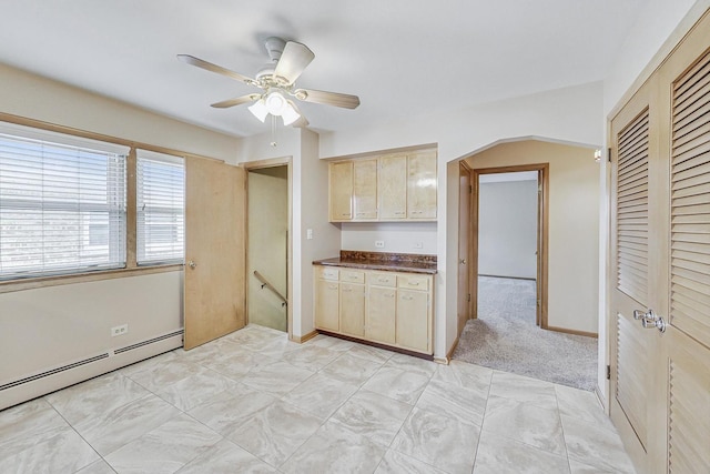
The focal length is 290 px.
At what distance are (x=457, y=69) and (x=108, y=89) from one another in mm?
2841

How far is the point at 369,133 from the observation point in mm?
3301

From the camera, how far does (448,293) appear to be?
3010 mm

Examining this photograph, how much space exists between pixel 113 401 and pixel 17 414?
1.87 ft

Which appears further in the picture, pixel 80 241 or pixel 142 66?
pixel 80 241

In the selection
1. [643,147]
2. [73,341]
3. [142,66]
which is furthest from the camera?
[73,341]

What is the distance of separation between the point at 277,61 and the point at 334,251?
2541 millimetres

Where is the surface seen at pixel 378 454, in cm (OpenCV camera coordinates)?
(14, 129, 174)

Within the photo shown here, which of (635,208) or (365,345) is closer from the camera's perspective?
(635,208)

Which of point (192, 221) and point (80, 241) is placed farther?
point (192, 221)

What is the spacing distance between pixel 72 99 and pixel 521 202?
8225mm

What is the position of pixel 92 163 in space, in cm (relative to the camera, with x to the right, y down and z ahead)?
(-236, -66, 265)

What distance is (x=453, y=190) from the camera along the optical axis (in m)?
3.13

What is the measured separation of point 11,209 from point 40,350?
3.65 ft

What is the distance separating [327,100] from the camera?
1.92 meters

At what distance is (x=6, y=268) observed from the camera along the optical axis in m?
2.19

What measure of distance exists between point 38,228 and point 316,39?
2.61m

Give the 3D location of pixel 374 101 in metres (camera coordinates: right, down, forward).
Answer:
(0.18, -1.24, 2.69)

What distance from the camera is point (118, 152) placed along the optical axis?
2.79 metres

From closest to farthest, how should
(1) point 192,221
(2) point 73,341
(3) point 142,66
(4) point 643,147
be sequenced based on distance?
(4) point 643,147 < (3) point 142,66 < (2) point 73,341 < (1) point 192,221

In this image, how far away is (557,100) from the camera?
2.40 m

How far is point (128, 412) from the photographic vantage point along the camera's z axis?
213 centimetres

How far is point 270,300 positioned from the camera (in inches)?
176
